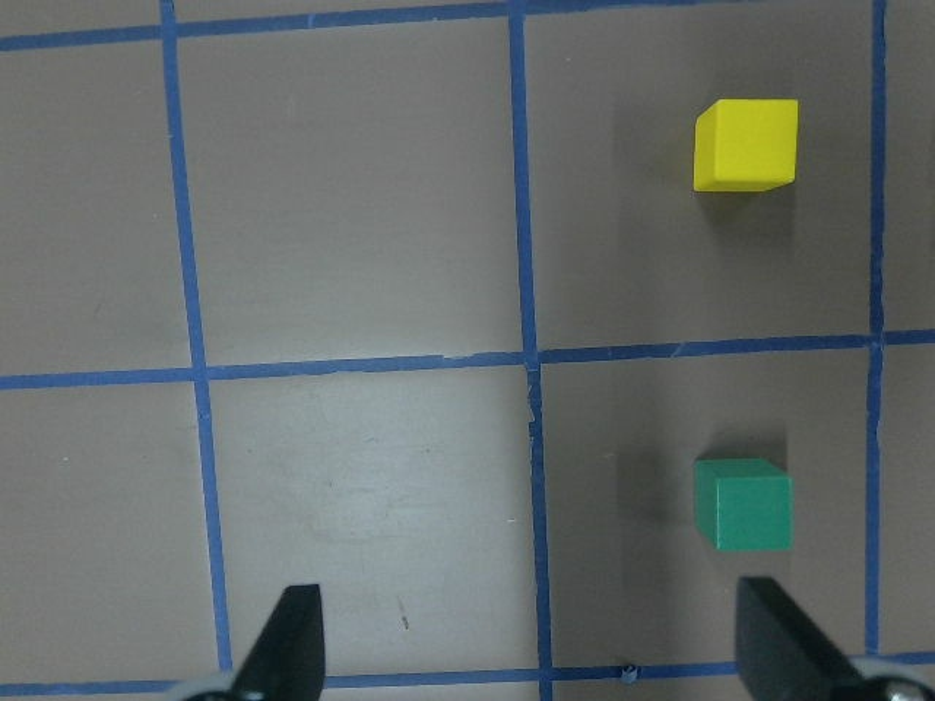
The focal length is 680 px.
From the hand's current position, the green block at pixel (x=741, y=495) is to the right.
From the hand's current position, the yellow cube at pixel (x=745, y=138) is to the right.
To be level with the yellow cube at pixel (x=745, y=138), the gripper must still advance 27.8 cm.
